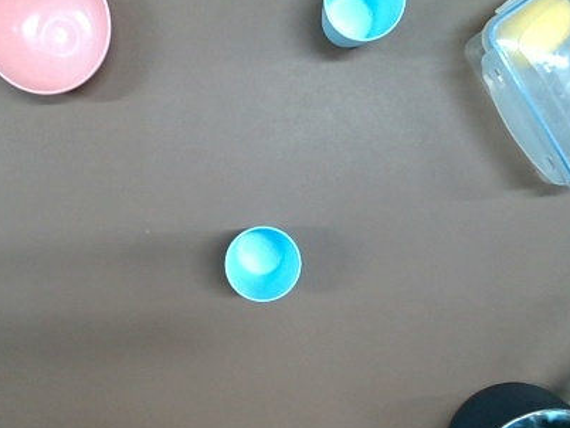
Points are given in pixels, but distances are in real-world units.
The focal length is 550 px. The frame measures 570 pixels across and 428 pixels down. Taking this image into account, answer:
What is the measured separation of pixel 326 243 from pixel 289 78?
187 mm

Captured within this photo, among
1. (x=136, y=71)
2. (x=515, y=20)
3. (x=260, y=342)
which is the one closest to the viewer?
(x=515, y=20)

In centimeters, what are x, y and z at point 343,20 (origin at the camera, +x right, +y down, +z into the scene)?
(6.1, -20.5, 60.8)

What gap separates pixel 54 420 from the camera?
0.625 m

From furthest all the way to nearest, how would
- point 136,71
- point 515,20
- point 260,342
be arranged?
1. point 260,342
2. point 136,71
3. point 515,20

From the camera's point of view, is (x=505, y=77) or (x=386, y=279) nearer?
(x=505, y=77)

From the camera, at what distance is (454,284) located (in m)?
0.651

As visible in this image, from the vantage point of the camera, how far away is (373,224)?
63.7cm

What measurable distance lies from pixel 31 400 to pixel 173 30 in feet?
1.511

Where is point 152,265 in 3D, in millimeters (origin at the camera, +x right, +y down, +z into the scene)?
(-153, 60, 619)

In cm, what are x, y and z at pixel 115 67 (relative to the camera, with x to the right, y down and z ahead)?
(-18.5, -16.0, 59.6)

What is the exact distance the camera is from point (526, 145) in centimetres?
60.2

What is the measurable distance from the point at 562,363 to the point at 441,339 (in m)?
0.150

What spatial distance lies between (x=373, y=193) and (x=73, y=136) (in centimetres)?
34.2

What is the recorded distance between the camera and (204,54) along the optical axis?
0.604m

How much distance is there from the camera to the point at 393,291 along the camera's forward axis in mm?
646

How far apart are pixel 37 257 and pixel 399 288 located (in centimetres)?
41.9

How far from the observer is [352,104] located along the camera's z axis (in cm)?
62.2

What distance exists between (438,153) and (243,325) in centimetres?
29.4

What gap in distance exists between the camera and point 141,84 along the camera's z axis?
1.969ft

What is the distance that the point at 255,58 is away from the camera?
60.9 cm

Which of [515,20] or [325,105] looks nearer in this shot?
[515,20]
